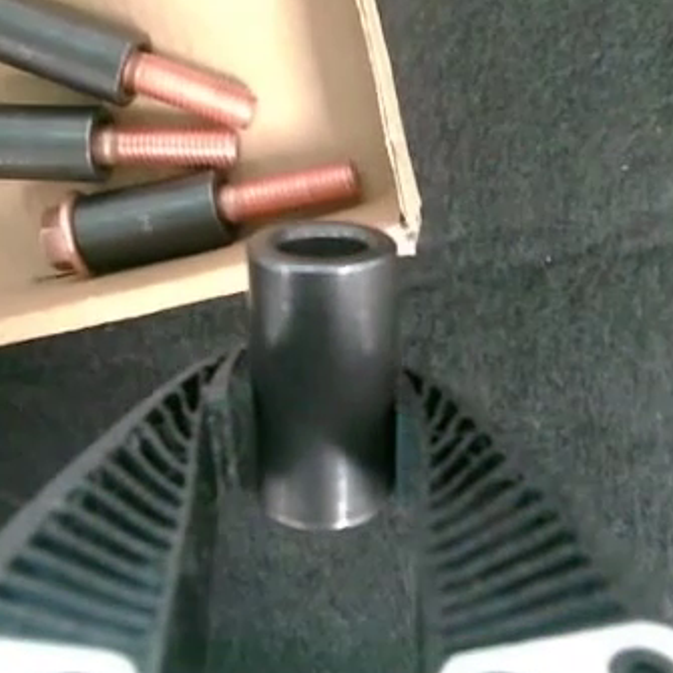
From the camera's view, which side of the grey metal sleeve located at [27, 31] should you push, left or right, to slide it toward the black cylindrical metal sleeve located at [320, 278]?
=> left
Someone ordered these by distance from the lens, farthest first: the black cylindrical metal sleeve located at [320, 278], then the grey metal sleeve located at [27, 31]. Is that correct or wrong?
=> wrong
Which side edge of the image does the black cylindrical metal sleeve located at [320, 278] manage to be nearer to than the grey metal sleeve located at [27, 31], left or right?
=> right
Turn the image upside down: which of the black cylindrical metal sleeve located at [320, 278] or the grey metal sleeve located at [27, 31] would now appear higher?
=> the black cylindrical metal sleeve
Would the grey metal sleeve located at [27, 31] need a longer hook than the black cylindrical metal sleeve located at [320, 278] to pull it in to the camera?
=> yes
